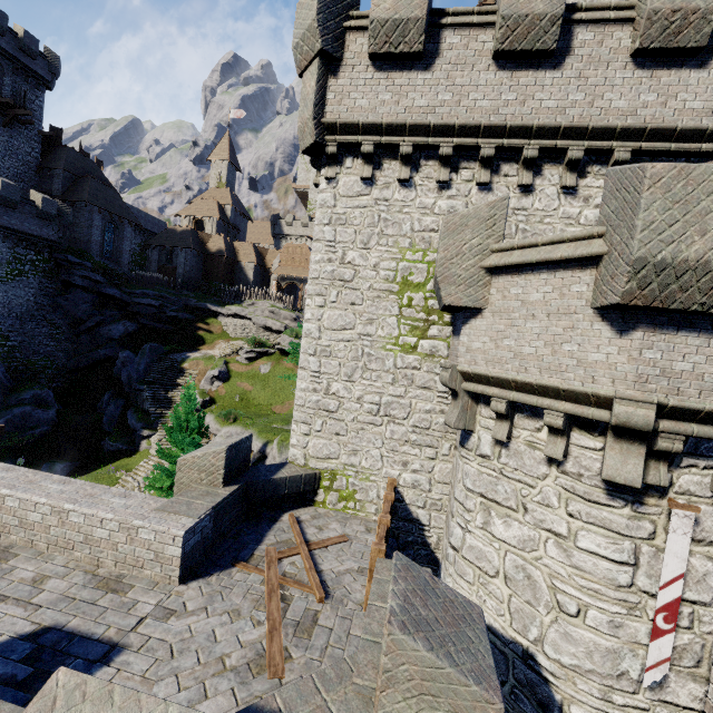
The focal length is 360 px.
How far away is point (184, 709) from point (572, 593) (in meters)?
6.14

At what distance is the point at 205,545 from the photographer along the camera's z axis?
23.7 ft

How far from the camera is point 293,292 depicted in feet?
194

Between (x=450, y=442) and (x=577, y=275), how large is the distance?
17.0ft

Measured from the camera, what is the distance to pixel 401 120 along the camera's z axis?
8.96 meters

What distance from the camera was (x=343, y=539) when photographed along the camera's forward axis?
336 inches

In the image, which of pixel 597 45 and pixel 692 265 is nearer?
pixel 692 265

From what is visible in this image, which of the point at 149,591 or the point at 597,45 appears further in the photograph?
the point at 597,45

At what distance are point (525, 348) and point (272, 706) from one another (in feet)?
20.0

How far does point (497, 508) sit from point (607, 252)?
509cm

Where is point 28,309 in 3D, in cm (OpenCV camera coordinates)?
(-2876, -415, 3125)

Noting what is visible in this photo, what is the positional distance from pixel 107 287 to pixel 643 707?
45.0 meters

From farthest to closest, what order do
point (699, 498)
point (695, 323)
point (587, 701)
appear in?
point (587, 701)
point (699, 498)
point (695, 323)

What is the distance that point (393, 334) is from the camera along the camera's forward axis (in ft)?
31.4

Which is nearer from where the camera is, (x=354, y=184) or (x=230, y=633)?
(x=230, y=633)

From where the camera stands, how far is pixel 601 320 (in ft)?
18.1

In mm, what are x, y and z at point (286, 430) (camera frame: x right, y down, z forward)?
(-4855, 5166, 24859)

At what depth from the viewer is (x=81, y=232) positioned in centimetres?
3531

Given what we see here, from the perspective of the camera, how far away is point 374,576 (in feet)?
19.0

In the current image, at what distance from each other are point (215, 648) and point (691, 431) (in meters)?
7.62

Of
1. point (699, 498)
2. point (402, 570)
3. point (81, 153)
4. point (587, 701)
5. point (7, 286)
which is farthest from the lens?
point (81, 153)

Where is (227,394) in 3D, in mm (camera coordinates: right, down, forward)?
(-11674, 3487, 32344)

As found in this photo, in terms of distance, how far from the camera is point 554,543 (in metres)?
6.30
